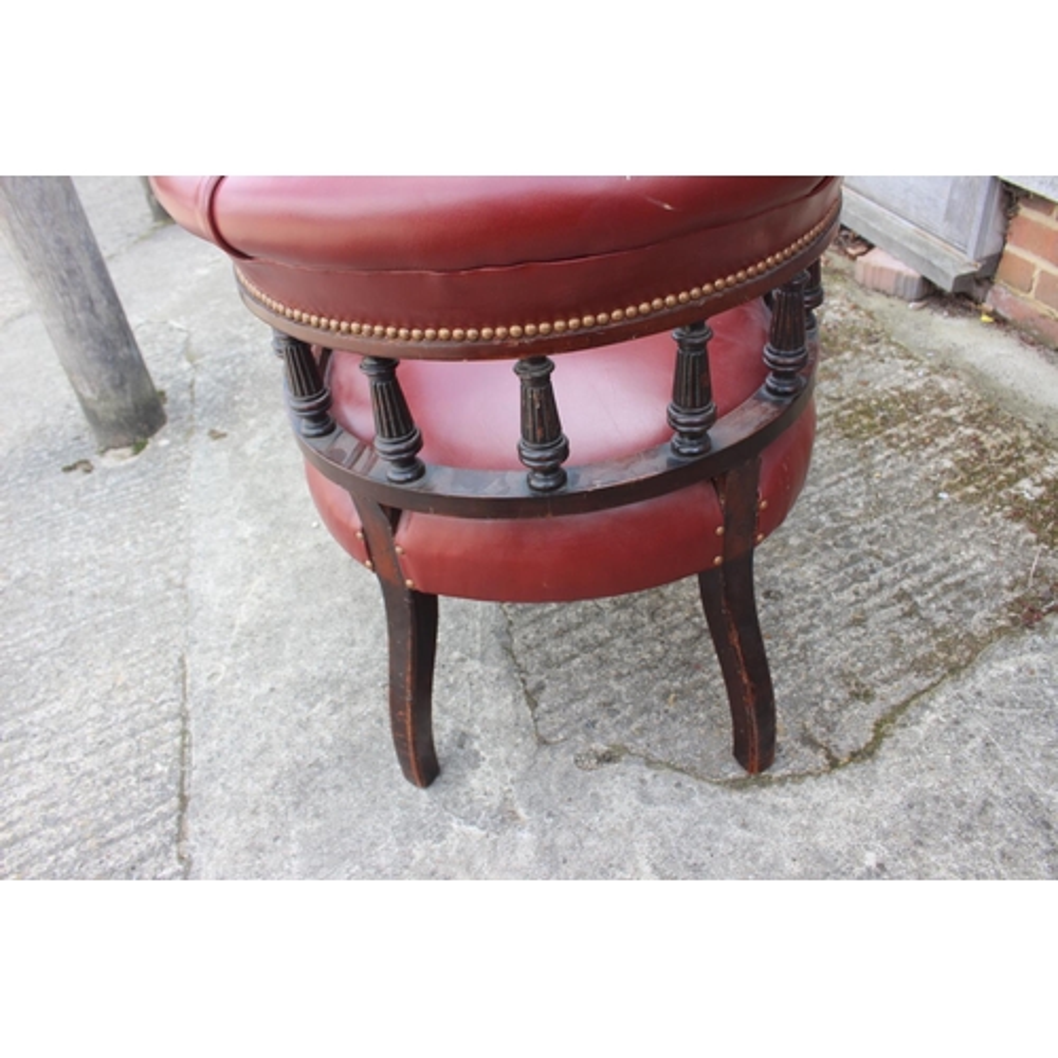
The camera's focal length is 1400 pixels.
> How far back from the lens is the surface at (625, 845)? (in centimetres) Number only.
162.8
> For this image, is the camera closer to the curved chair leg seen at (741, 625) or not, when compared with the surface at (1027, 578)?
Yes.
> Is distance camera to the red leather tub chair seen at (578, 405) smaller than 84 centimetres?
No.
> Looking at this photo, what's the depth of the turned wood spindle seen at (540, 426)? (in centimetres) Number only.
125.3
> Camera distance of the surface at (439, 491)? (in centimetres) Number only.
132.5
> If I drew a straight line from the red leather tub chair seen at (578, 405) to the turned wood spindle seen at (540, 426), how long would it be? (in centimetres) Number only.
13.5
